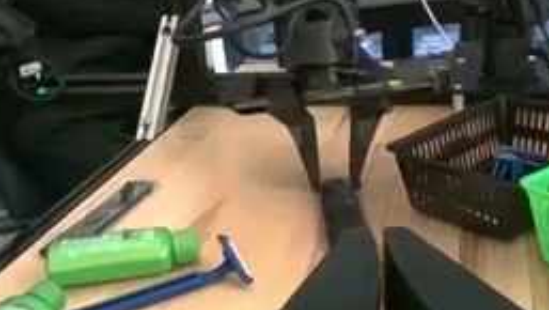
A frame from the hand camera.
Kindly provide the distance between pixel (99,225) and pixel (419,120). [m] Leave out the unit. 0.340
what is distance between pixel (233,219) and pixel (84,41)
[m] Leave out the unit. 1.216
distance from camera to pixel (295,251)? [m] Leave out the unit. 0.483
